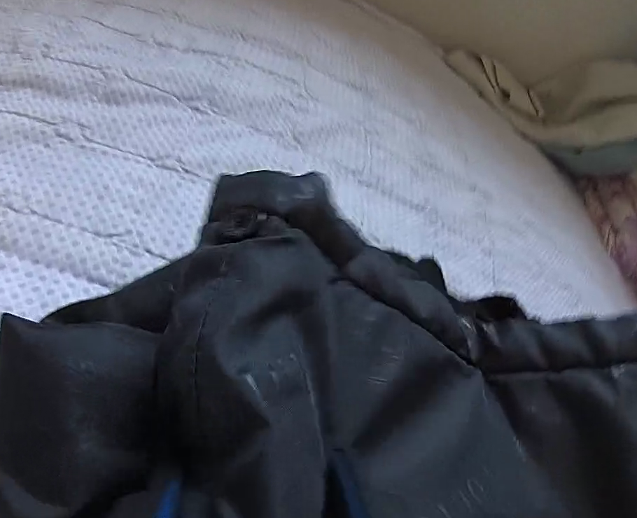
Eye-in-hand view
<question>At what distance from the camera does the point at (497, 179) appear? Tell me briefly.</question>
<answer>51.2 cm, roughly.</answer>
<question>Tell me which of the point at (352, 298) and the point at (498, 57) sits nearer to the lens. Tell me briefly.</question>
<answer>Closer: the point at (352, 298)</answer>
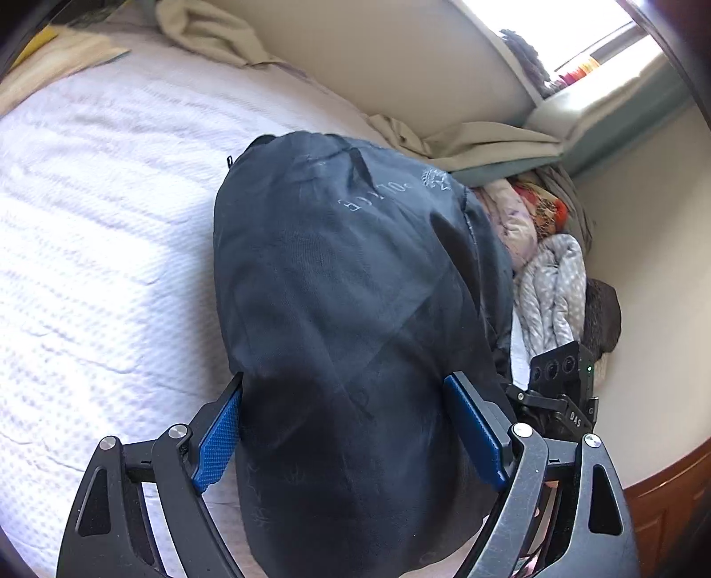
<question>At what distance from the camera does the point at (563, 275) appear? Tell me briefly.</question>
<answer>56.9 cm, roughly.</answer>
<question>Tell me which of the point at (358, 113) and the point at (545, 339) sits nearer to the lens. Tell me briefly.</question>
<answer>Closer: the point at (545, 339)</answer>
